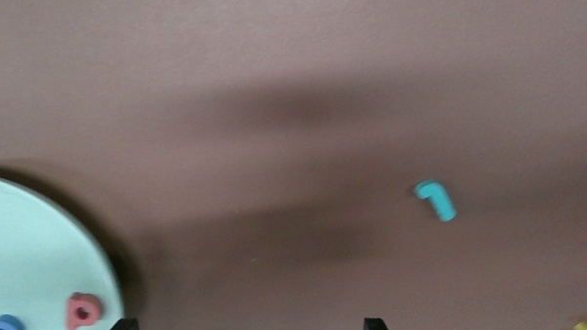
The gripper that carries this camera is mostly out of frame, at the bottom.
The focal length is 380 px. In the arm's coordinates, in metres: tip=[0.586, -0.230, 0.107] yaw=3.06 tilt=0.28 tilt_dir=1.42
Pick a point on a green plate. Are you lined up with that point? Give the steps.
Green plate: pixel (29, 239)
Where the gripper would land: (264, 212)
Error right in the picture ≈ -0.172 m
Error up in the picture ≈ -0.017 m
Picture right, in the arm's axes = (cos(yaw), sin(yaw)) = (cos(3.06), sin(3.06)) = (-0.997, 0.082)
Picture up, in the arm's axes = (-sin(yaw), cos(yaw)) = (-0.082, -0.997)
Move = error right × picture right + error up × picture up = -0.172 × (-0.997, 0.082) + (-0.017) × (-0.082, -0.997) = (0.173, 0.003) m
Target = tip + move = (0.586, -0.230) + (0.173, 0.003) = (0.759, -0.227) m
Length of the move = √(0.173² + 0.003²) = 0.173 m
Lined up (within 0.02 m)? 0.173 ≥ 0.02, so no
